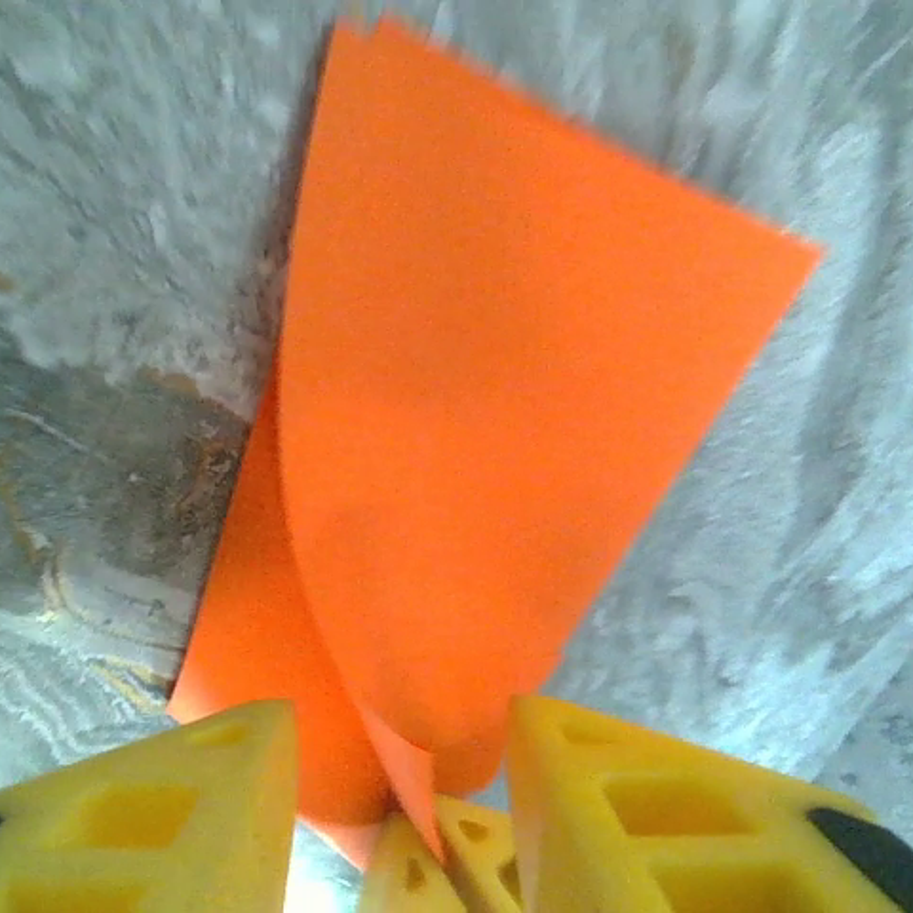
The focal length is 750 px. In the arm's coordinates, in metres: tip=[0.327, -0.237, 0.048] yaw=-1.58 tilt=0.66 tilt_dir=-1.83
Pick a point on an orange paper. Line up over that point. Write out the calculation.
Orange paper: at (512, 438)
Where the gripper would land: (267, 587)
Gap right in the image ≈ 0.048 m
Gap up in the image ≈ 0.010 m
Image right, in the arm's axes = (cos(yaw), sin(yaw)) = (cos(-1.58), sin(-1.58)) = (-0.009, -1.000)
Image up, in the arm's axes = (-sin(yaw), cos(yaw)) = (1.000, -0.009)
Move = gap right × image right + gap up × image up = 0.048 × (-0.009, -1.000) + 0.010 × (1.000, -0.009) = (0.010, -0.048) m
New position = tip + move = (0.327, -0.237) + (0.010, -0.048) = (0.337, -0.285) m
Length of the move = √(0.010² + (-0.048)²) = 0.049 m
Already lined up (within 0.02 m)? 0.049 ≥ 0.02, so no
